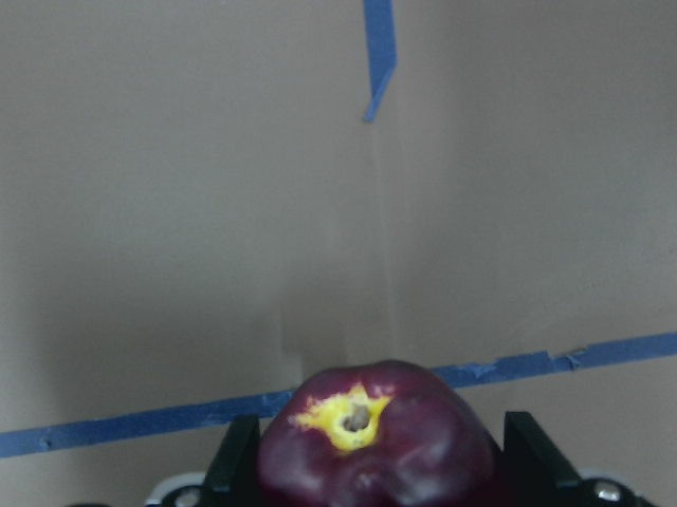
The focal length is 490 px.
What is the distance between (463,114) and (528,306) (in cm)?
7.5

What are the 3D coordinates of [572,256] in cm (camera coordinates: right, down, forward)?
(8.6, 0.0, 18.3)

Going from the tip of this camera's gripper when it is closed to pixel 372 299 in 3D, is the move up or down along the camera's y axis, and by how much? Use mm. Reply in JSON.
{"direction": "up", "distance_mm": 41}

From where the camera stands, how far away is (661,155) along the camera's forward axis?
0.589ft

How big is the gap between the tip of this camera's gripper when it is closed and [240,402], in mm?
55

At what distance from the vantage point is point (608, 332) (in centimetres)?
18.9

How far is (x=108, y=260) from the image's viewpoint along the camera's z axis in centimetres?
17.1

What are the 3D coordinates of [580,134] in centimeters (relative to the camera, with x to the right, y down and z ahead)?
(8.6, -4.3, 17.6)

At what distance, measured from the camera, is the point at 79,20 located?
0.517 feet

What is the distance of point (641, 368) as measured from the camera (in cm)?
19.3

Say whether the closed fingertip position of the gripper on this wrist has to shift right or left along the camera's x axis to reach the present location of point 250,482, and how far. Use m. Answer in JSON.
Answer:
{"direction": "left", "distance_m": 0.037}

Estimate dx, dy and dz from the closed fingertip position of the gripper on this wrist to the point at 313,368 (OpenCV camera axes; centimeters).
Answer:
(-2.3, -1.5, 2.3)

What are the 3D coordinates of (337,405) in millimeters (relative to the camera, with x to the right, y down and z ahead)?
(-1, 45, 146)

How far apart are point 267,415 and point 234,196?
8.2cm

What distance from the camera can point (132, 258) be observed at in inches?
6.74

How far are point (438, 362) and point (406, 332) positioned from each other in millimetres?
18

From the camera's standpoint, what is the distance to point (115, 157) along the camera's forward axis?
0.165 m

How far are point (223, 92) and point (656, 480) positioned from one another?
22.9cm

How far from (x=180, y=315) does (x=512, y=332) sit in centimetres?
12.3

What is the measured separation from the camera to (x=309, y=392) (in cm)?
15.0

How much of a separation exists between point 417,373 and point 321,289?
0.152ft

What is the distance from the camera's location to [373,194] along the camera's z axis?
174mm
